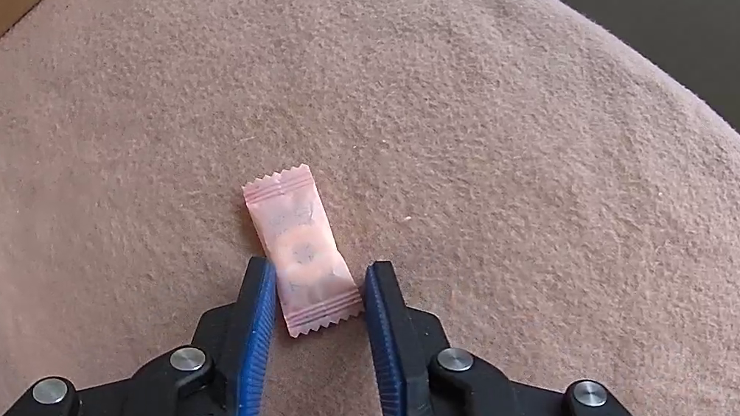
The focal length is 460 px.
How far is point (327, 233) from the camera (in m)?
0.130
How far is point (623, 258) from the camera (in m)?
0.116
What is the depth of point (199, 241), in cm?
13.8
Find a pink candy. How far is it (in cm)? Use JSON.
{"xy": [301, 246], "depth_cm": 12.9}
